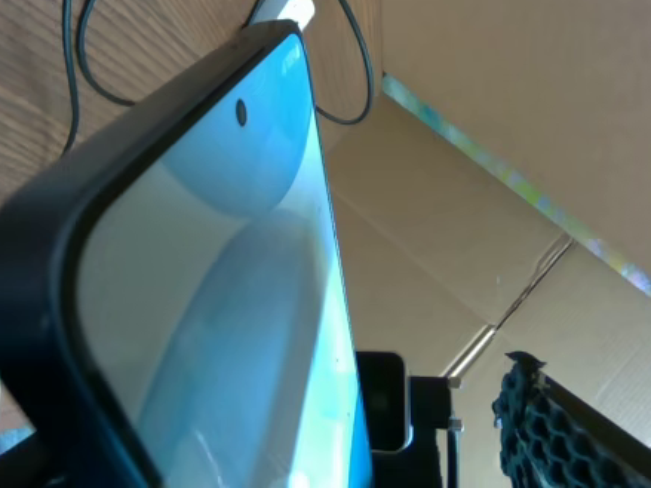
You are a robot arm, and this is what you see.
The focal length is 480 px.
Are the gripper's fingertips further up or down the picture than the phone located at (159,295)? In the picture, the gripper's fingertips appear further down.
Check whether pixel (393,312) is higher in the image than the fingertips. Yes.
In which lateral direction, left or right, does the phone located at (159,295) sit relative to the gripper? My answer: left.
